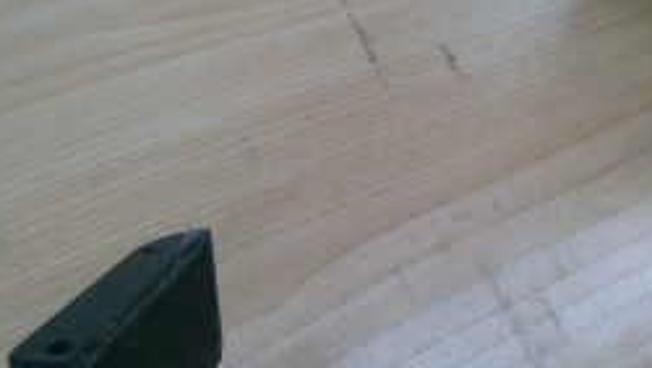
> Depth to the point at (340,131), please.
around 16.0 cm
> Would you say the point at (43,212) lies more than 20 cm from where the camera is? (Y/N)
N
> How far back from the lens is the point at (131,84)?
around 18.3 cm
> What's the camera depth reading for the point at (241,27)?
around 18.8 cm
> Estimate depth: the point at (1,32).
around 20.5 cm
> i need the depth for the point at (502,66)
around 16.2 cm
